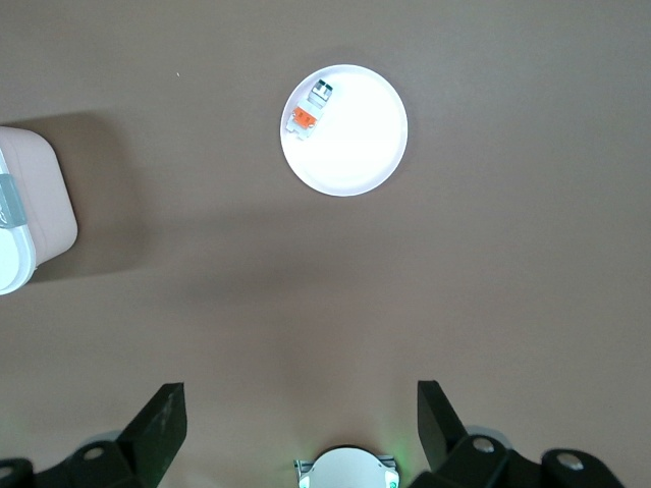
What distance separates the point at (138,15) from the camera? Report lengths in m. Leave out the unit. 0.563
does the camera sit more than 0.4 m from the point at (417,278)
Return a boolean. True
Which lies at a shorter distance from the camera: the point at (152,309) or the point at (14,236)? point at (14,236)
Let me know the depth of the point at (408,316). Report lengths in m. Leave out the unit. 0.654
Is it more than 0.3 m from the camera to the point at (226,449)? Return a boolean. True
